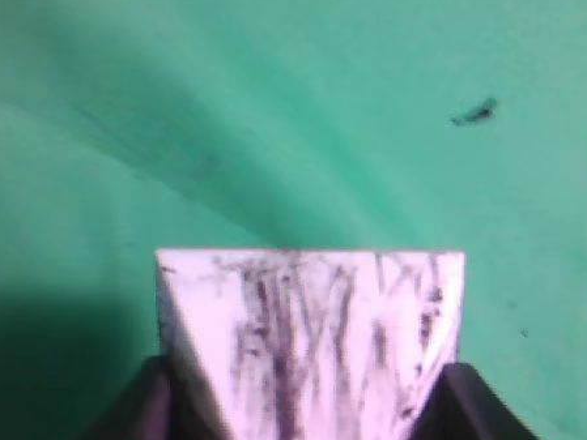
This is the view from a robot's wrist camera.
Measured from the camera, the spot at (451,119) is 9.9 inches away.
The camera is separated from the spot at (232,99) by 9.6 inches.
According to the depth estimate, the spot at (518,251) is 10.0 inches from the camera.
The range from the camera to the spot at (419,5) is 9.7 inches.
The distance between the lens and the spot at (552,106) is 10.0 inches.
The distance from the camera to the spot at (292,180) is 9.7 inches.
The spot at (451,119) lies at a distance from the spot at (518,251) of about 2.3 inches.
